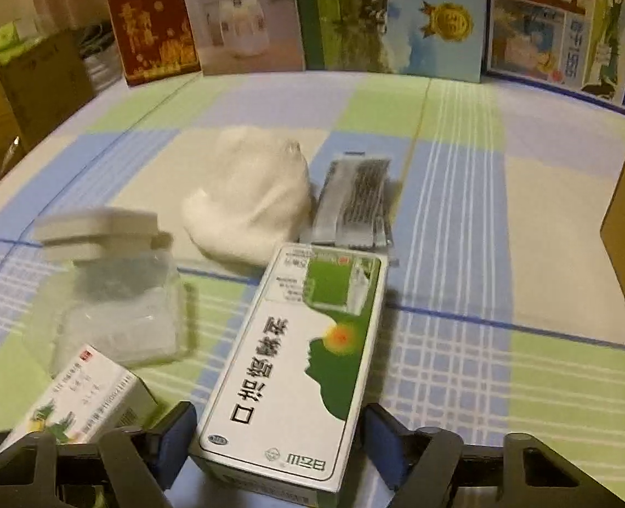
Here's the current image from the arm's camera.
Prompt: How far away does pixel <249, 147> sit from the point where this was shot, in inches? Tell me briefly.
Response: Close to 9.0 inches.

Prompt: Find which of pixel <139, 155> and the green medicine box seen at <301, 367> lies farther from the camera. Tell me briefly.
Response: Pixel <139, 155>, I'd say.

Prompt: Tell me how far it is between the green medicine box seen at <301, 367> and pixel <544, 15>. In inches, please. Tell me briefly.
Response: Just about 18.3 inches.

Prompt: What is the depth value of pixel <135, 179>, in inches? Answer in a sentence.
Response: I'd estimate 12.5 inches.

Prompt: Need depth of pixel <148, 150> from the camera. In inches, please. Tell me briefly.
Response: Depth: 13.9 inches.

